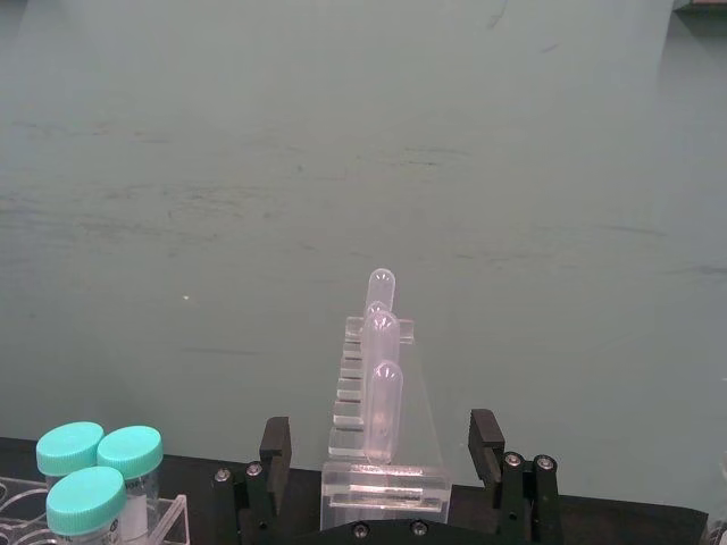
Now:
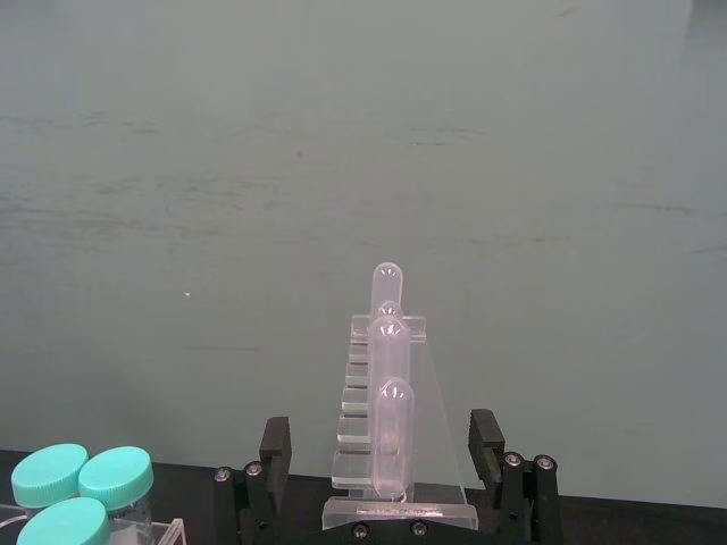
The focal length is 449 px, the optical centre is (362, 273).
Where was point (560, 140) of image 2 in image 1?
[543, 163]
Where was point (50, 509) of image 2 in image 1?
[74, 474]
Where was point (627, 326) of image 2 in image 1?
[603, 339]
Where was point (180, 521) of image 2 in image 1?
[183, 497]
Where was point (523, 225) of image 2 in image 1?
[507, 241]
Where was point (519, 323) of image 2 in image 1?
[502, 333]
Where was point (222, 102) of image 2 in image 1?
[227, 116]
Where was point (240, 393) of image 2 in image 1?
[232, 395]
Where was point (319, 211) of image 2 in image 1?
[316, 222]
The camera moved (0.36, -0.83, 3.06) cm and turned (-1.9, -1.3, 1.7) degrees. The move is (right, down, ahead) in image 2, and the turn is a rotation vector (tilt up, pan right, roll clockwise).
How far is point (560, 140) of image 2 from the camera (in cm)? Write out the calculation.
In image 1: (543, 163)
Lens distortion: small
Corrected for the turn = (543, 163) rotated by (1.9, 1.3, -1.7) degrees = (553, 140)
Parallax in x = 553 - 560 = -7 px, too small to triangulate
Depth by eye ≈ 52.4 cm
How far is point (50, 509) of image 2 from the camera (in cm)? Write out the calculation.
In image 1: (74, 474)
Lens distortion: small
Corrected for the turn = (74, 474) rotated by (1.9, 1.3, -1.7) degrees = (98, 462)
Parallax in x = 98 - 50 = 48 px
Pixels from centre = 98 - 362 = -264 px
Depth = (focal length · move right - pixels from centre · move ahead) / parallax = (449 · 0.36 - (-264) · 3.06) / 48 = (161.64 - (-807.84)) / 48 = 969.48 / 48 = 20.2 cm
